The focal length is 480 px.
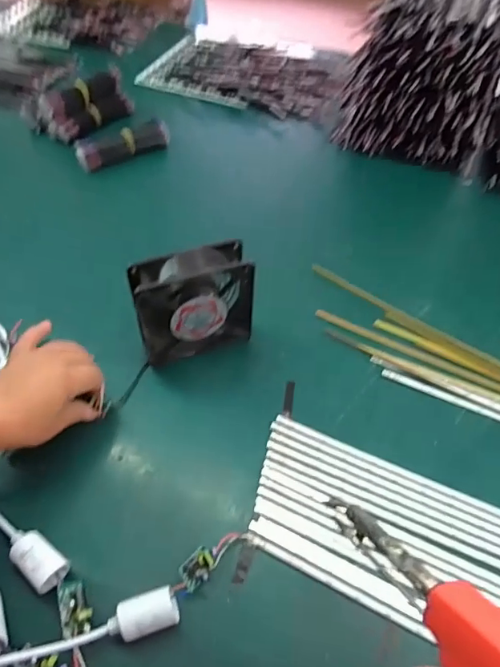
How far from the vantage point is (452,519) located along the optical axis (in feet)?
1.397

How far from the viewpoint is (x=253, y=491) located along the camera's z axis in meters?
0.433

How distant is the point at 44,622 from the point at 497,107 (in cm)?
98.1

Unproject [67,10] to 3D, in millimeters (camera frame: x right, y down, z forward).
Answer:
(-453, -788, 1231)

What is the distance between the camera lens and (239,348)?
55.0 cm

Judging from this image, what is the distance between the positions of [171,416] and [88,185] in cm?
47.3

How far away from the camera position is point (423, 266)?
2.468ft

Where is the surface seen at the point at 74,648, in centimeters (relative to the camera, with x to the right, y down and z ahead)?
(-13.5, 24.5, 34.0)

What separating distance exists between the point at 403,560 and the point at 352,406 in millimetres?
232

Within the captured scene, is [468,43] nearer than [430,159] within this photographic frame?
Yes

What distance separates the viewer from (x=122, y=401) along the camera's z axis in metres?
0.501

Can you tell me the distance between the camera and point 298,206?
2.688 feet

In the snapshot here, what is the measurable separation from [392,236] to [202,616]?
616 mm

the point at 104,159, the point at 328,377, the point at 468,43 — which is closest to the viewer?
the point at 328,377

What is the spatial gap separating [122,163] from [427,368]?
593mm

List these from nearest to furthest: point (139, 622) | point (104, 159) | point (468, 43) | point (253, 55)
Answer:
point (139, 622) → point (468, 43) → point (104, 159) → point (253, 55)

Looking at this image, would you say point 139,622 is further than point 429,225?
No

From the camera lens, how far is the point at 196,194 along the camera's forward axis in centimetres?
83.2

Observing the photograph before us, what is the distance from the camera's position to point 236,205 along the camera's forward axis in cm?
83.1

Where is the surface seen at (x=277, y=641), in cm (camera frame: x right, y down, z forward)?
(2.2, 24.7, 36.3)

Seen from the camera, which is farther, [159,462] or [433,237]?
[433,237]

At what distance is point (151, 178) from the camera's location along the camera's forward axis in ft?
2.707

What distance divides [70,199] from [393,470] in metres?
0.621
